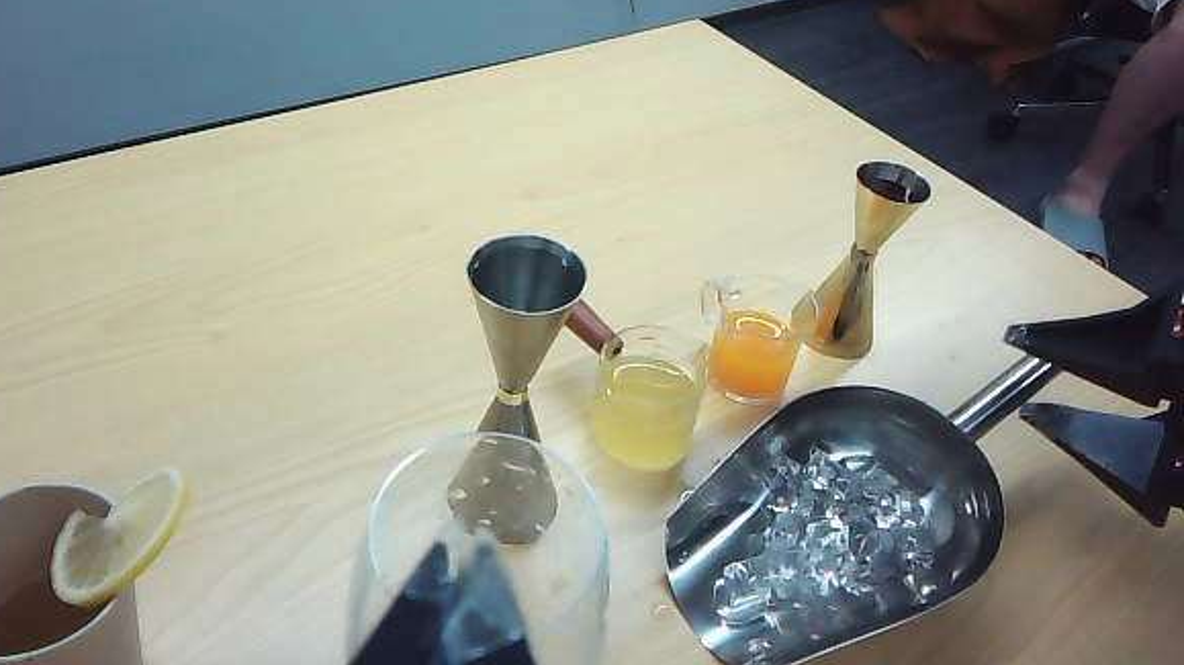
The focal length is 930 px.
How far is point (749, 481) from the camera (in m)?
0.49
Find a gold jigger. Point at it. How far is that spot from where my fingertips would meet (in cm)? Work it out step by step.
Where the fingertips would meet: pixel (456, 583), depth ~ 9.5 cm
Gold jigger: pixel (890, 189), depth ~ 55.4 cm
Ahead = object depth - fingertip depth = 55.4 - 9.5 = 45.9 cm
Right of the fingertips ~ 21.4 cm
Down from the fingertips ~ -5.1 cm
Distance = sqrt(ahead**2 + right**2 + down**2) = sqrt(45.9**2 + 21.4**2 + (-5.1)**2) = 50.9 cm
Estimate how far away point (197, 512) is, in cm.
47.1
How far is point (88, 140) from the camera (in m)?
1.85
